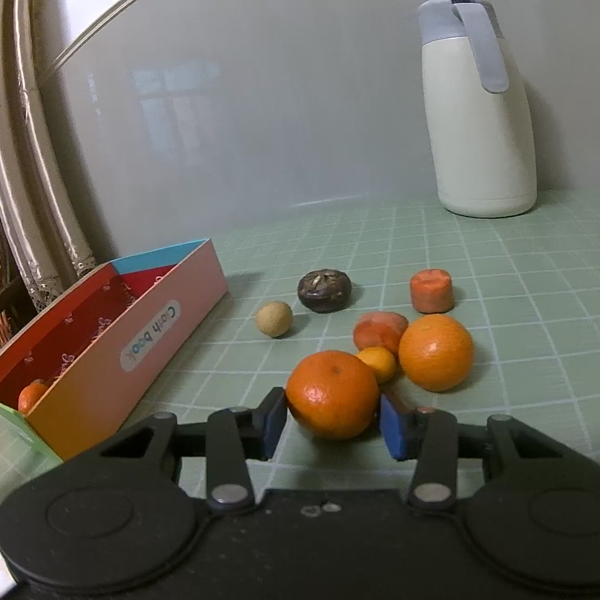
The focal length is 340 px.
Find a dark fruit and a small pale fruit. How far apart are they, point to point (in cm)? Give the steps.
Dark fruit: at (323, 290), depth: about 25.4 cm
Small pale fruit: at (272, 319), depth: about 23.7 cm
Offset across the image: about 4.1 cm
Depth offset = 25.4 - 23.7 = 1.7 cm
Total distance = sqrt(offset across the image^2 + depth offset^2) = sqrt(4.1^2 + 1.7^2) = 4.4 cm
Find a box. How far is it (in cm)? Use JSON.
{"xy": [100, 345], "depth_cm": 18.6}
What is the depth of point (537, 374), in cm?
16.0
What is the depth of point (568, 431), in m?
0.125
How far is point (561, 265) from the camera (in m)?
0.240
